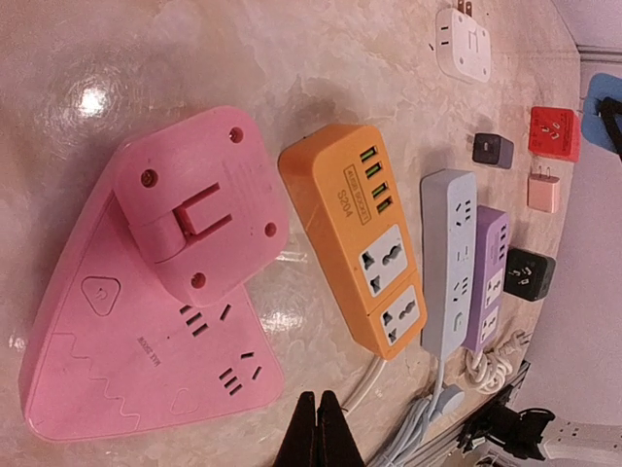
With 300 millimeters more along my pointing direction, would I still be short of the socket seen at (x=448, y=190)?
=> no
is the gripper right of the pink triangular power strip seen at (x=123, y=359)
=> yes
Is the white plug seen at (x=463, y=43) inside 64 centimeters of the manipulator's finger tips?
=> yes
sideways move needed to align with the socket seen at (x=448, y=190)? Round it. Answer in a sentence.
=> Compared with the fingertips, the socket seen at (x=448, y=190) sits off to the side by 10 centimeters to the right.
